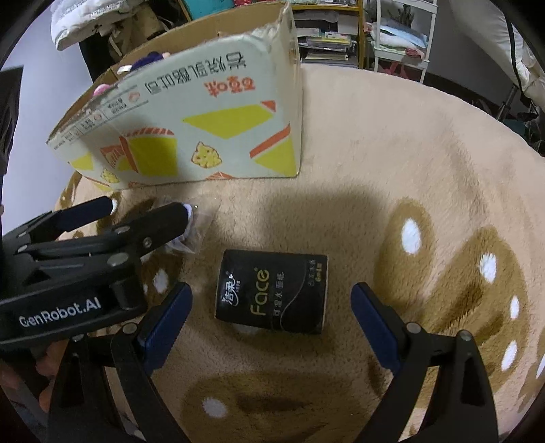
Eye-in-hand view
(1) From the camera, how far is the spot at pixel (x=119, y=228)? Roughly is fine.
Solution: 72 millimeters
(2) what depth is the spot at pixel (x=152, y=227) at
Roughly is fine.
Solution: 87 millimeters
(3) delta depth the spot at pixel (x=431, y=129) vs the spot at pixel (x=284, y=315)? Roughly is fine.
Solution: 44 millimeters
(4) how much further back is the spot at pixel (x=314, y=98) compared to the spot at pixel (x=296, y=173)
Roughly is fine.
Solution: 41 millimeters
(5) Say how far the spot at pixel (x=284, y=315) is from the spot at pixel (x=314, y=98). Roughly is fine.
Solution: 207 millimeters
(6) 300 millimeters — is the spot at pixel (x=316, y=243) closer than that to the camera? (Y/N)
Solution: Y
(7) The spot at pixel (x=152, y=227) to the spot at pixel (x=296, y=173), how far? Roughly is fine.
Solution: 105 millimeters
